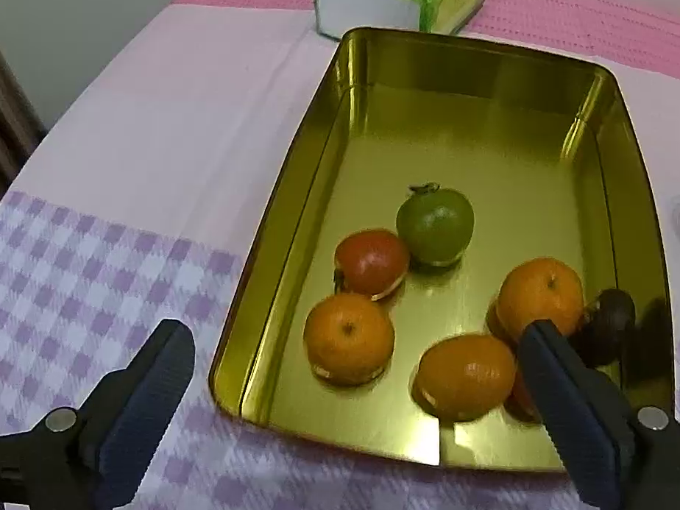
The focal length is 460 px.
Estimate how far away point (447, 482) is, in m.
0.16
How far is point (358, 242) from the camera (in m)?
0.20
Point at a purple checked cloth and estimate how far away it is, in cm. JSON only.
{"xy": [54, 296], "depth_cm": 21.7}
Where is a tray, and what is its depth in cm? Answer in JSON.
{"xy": [533, 134], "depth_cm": 27.9}
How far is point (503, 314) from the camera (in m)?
0.19
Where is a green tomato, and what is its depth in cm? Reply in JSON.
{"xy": [434, 220], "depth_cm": 20.7}
